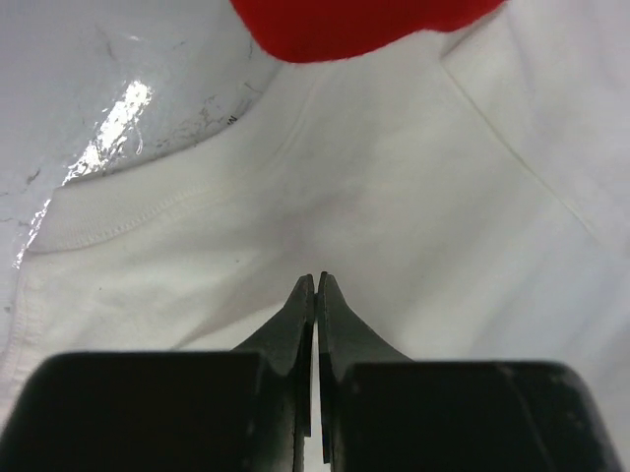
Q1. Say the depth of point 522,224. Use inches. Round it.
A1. 8 in

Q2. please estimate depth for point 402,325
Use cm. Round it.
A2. 21 cm

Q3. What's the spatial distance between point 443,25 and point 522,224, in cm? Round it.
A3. 17 cm

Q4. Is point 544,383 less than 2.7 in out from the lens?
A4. Yes

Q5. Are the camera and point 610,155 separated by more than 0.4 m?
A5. No

